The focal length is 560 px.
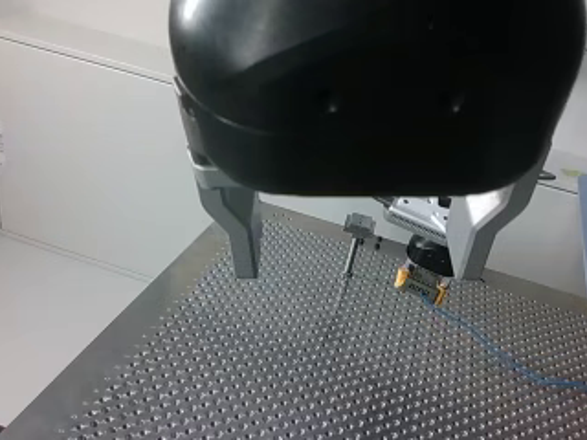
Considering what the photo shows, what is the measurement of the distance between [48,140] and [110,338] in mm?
1226

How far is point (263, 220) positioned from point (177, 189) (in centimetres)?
73.3

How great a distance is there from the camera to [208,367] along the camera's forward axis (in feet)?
2.202

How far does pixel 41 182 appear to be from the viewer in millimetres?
1816

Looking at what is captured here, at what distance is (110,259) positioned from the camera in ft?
6.146

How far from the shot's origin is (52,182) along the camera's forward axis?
1.802 meters

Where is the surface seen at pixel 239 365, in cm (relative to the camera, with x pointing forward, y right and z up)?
(68.2, -6.6, -17.9)

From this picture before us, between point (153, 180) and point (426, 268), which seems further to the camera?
point (153, 180)

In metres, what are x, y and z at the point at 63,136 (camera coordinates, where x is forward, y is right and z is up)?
(1.708, -0.686, 0.248)

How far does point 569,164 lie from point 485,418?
967 millimetres

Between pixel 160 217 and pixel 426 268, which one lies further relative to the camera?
pixel 160 217

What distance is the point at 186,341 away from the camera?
2.306ft

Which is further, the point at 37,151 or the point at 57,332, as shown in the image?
the point at 37,151

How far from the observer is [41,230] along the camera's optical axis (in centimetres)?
190.6

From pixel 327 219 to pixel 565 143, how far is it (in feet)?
2.111

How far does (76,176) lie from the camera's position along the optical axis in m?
1.765

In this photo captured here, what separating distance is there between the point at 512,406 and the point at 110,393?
490 millimetres

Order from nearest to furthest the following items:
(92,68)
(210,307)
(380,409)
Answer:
1. (380,409)
2. (210,307)
3. (92,68)

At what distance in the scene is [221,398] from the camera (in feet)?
2.074

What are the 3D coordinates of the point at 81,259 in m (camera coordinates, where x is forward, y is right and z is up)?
(1.924, -0.717, -0.135)

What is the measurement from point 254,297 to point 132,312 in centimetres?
16.8

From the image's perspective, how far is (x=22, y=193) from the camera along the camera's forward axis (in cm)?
185.9

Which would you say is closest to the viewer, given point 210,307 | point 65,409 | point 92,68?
point 65,409
